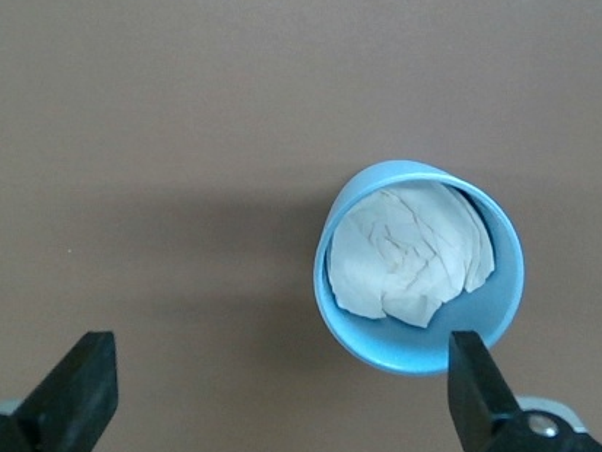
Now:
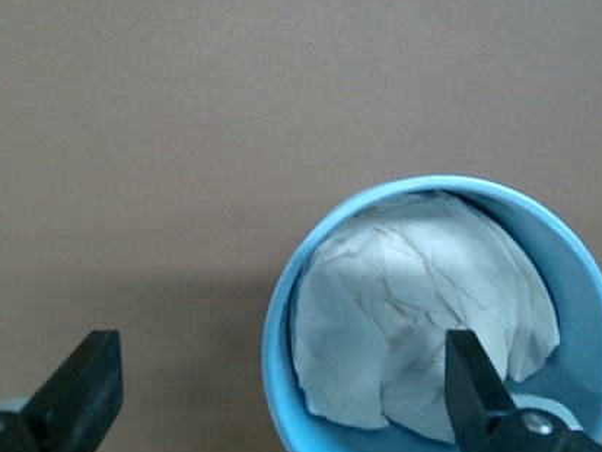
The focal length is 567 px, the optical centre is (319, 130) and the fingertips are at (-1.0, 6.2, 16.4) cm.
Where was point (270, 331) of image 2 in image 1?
[317, 260]
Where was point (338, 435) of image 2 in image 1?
[357, 321]
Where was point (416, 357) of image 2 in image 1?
[405, 276]
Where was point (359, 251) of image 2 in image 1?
[370, 207]
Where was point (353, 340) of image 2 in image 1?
[365, 265]
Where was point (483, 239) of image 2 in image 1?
[448, 201]
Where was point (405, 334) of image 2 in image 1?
[400, 261]
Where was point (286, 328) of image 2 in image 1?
[324, 257]
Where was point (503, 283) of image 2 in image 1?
[464, 230]
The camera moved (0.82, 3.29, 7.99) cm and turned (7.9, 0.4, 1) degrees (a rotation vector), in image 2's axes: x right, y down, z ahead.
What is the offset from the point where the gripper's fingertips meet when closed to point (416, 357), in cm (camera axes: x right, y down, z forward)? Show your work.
Match in image 1: (405, 276)
Lens distortion: small
Without the rotation = (405, 276) rotated by (-7.9, -0.4, -1) degrees = (408, 361)
Parallax in x = 408 - 416 = -8 px, too small to triangulate
Depth ≈ 15.8 cm
Right of the camera = (x - centre x) × depth / focal length = (416 - 319) × 15.8 / 567 = 2.7 cm
Down from the camera = (y - centre y) × depth / focal length = (357 - 130) × 15.8 / 567 = 6.3 cm
From the fingertips = (right, down, depth) - fingertips = (2.7, 6.3, 15.8) - (-1.0, 6.2, 16.4) = (3.7, 0.1, -0.6) cm
Between the fingers? maybe
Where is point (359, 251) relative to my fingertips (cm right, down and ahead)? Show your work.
Match in image 1: (370, 207)
Lens distortion: small
Without the rotation = (370, 207) rotated by (-7.9, -0.4, -1) degrees = (369, 288)
Parallax in y = 288 - 251 = 37 px
Pixels from centre = 288 - 130 = 158 px
Depth = (focal length × move down - pixels from centre × move ahead) / parallax = (567 × 3.29 - 158 × 7.99) / 37 = (1865.43 - 1262.42) / 37 = 603.01 / 37 = 16.3 cm
Right of the camera = (x - centre x) × depth / focal length = (359 - 319) × 16.3 / 567 = 1.1 cm
Down from the camera = (y - centre y) × depth / focal length = (251 - 130) × 16.3 / 567 = 3.5 cm
From the fingertips = (right, down, depth) - fingertips = (1.1, 3.5, 16.3) - (-1.0, 6.2, 16.4) = (2.1, -2.7, -0.1) cm
Between the fingers? no
